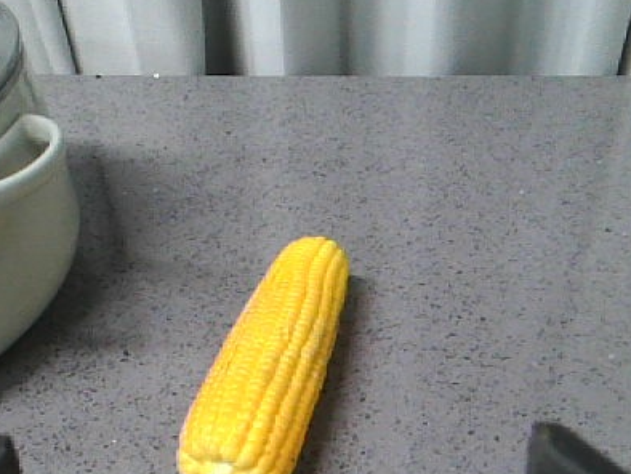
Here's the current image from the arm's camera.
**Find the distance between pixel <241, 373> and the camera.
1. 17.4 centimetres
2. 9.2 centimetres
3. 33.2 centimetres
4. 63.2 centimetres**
3

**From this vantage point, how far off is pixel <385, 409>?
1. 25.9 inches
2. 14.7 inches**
2

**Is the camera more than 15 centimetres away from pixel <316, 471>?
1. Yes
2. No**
1

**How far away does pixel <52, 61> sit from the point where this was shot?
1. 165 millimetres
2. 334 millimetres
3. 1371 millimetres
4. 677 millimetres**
4

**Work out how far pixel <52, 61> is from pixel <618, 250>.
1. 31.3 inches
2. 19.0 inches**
2

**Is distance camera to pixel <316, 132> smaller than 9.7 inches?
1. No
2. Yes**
1

